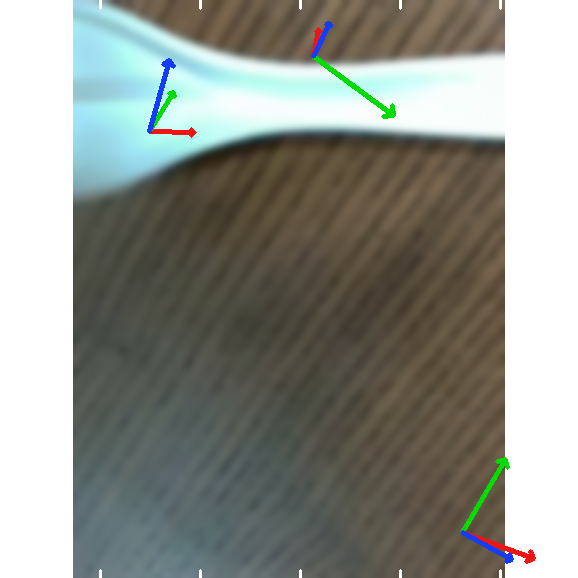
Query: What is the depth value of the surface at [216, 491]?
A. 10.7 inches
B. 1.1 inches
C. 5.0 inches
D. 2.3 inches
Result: C
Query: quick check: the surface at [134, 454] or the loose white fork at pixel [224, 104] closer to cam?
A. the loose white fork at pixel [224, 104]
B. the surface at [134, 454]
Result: A
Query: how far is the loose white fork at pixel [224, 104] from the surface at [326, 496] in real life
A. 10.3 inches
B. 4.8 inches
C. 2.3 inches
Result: C
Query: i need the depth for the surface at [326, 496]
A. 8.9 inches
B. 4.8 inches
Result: B
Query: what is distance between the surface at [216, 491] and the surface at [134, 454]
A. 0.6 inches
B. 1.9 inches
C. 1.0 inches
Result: A
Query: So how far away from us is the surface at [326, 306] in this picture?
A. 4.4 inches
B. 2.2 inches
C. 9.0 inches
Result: A
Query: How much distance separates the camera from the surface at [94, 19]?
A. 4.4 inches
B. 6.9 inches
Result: A
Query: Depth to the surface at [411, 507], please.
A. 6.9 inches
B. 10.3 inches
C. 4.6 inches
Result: C
